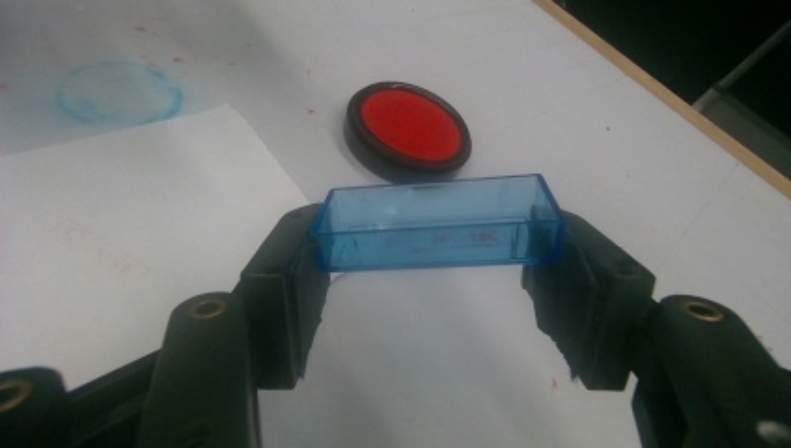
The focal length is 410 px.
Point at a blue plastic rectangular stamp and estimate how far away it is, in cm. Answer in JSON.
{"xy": [476, 208], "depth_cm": 8.8}
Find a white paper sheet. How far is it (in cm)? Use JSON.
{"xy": [144, 208], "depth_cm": 15.4}
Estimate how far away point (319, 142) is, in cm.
20.2
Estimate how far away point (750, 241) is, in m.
0.27
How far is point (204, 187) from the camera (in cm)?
16.7
